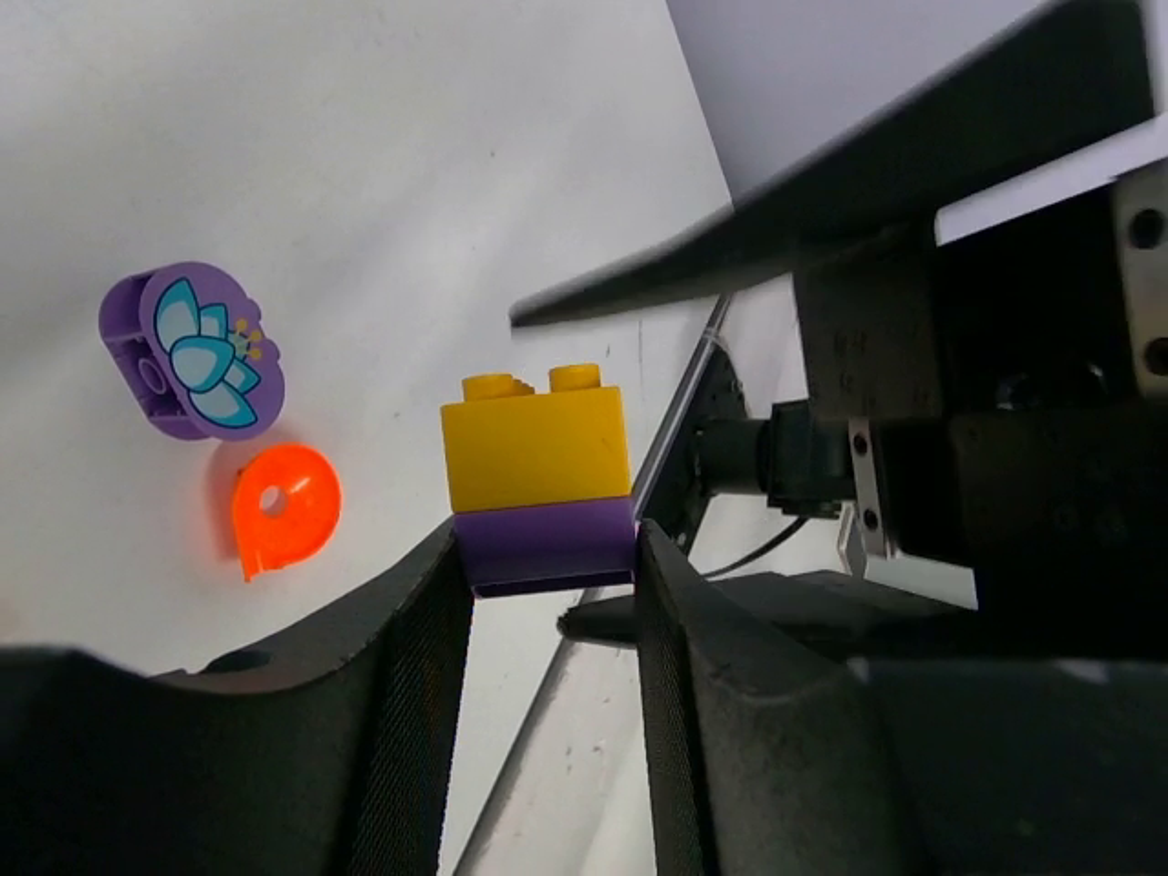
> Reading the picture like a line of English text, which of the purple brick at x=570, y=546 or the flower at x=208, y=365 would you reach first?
the flower
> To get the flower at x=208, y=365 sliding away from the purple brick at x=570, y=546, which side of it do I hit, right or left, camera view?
right
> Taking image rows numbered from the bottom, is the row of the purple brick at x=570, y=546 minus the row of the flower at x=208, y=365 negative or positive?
negative
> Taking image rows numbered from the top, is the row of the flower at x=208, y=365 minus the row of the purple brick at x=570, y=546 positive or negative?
negative
